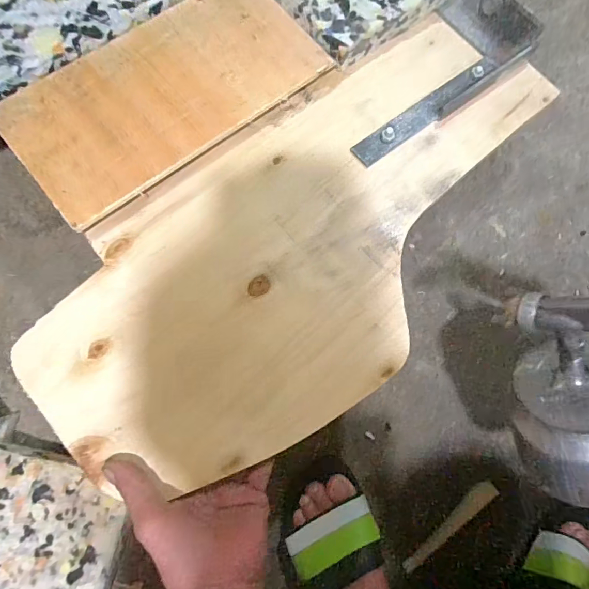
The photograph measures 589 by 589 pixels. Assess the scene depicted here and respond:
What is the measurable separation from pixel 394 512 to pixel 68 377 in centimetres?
40.7

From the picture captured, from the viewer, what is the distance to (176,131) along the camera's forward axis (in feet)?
1.231

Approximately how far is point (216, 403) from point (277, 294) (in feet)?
0.343

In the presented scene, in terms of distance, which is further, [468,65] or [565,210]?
[565,210]

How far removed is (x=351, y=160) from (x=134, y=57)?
0.230 m

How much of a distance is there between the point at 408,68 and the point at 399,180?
0.141 metres

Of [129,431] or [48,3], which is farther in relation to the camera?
[48,3]

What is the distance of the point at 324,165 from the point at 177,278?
177 millimetres

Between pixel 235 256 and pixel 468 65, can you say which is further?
pixel 468 65

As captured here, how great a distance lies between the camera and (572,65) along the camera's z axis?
1.746ft

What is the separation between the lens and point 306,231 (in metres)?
0.383

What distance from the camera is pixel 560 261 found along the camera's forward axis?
523 mm

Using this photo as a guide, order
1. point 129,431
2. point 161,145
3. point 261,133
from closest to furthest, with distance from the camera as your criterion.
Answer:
point 129,431 < point 161,145 < point 261,133

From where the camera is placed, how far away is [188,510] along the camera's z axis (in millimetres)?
310

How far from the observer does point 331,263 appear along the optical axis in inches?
14.83

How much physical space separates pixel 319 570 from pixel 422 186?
432mm

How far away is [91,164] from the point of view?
0.363m

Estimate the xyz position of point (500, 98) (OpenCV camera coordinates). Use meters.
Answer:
(0.220, -0.209, 0.433)

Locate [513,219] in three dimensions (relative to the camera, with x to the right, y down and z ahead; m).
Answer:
(0.283, -0.096, 0.525)

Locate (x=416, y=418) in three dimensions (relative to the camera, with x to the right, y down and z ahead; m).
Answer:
(0.153, 0.156, 0.522)

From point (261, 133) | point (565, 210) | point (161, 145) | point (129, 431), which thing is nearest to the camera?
point (129, 431)

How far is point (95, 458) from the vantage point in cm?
32.4

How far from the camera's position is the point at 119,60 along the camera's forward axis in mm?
390
